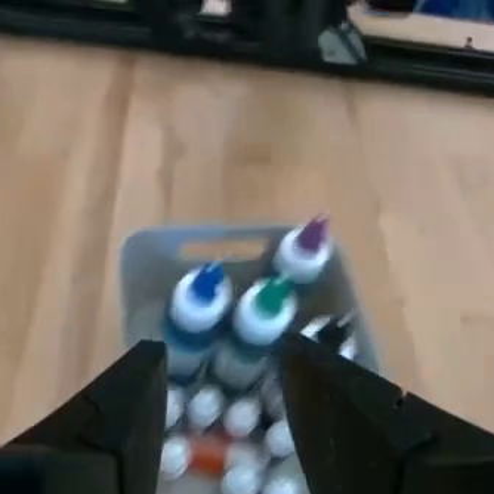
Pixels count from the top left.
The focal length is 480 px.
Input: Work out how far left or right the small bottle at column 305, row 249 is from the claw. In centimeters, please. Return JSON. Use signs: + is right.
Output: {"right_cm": 6.1}
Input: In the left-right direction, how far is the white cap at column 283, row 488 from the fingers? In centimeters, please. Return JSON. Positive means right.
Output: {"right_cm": 4.9}
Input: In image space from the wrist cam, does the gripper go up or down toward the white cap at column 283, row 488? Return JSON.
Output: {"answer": "down"}
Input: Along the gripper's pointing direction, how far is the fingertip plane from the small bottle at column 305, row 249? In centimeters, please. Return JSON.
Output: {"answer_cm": 16.3}
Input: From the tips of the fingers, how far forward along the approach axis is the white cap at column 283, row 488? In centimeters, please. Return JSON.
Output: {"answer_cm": 11.8}
